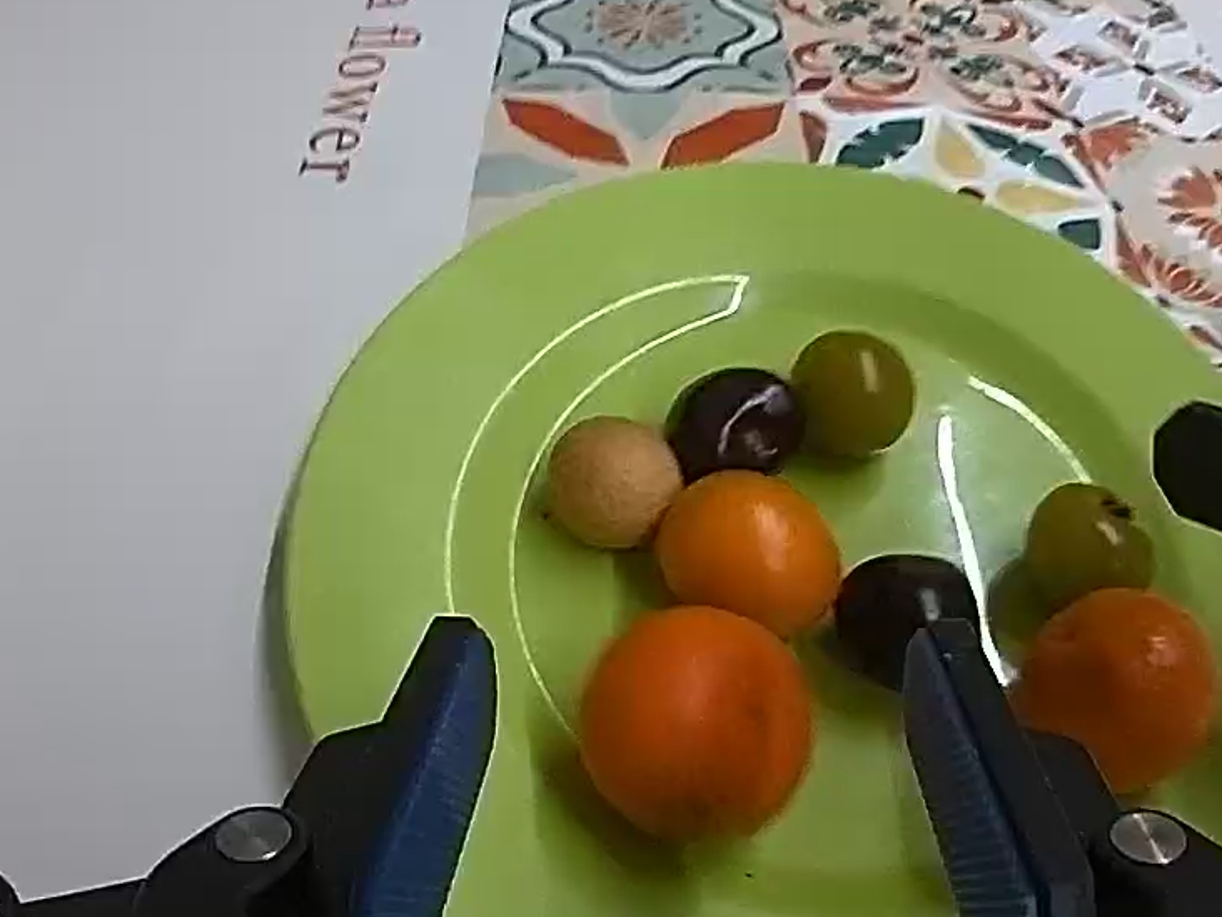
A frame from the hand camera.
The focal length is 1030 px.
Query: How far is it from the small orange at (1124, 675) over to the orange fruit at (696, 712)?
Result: 2.9 inches
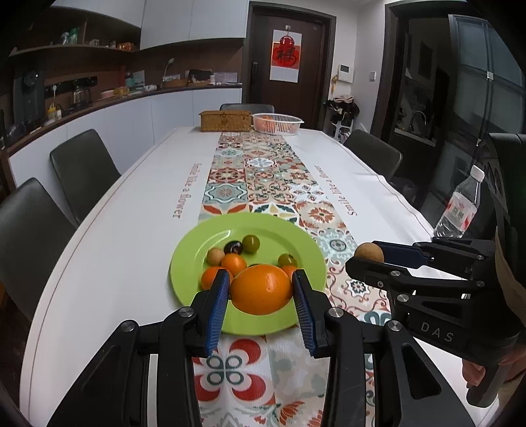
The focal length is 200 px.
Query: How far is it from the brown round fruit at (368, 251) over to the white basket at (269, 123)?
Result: 34.6 inches
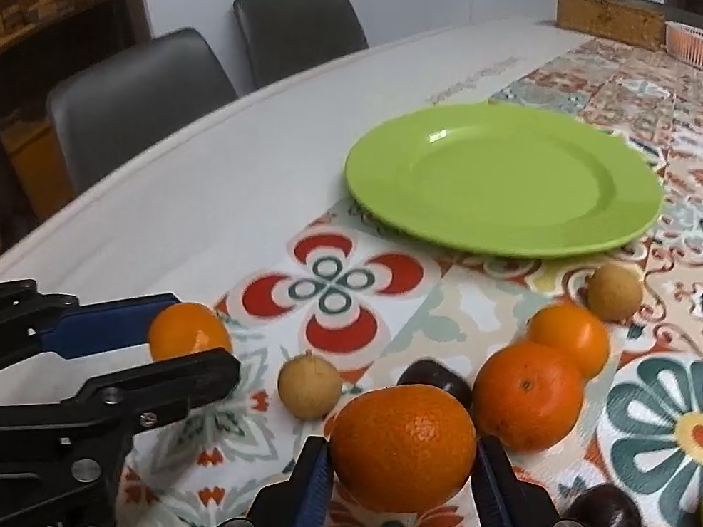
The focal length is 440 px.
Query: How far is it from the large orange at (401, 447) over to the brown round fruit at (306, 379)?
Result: 2.9 inches
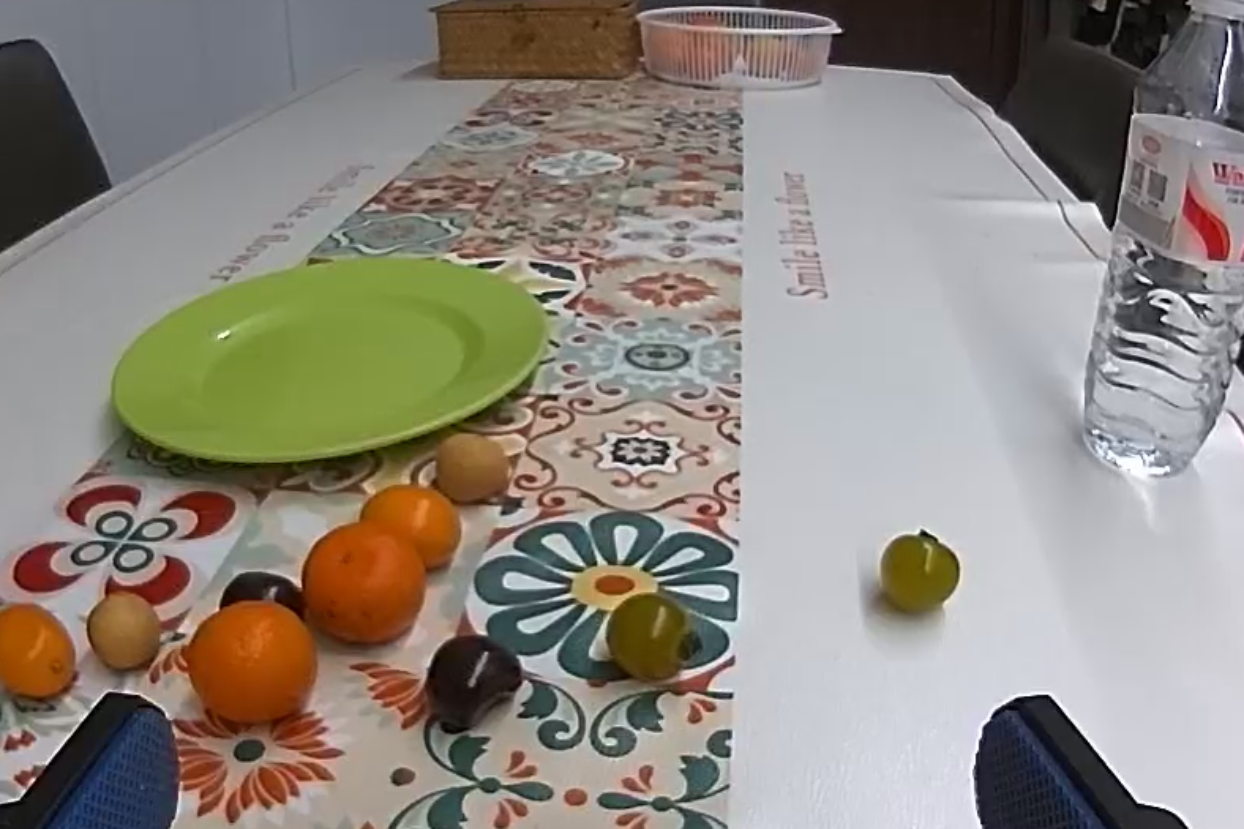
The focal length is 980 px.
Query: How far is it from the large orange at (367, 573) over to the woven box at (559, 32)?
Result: 40.1 inches
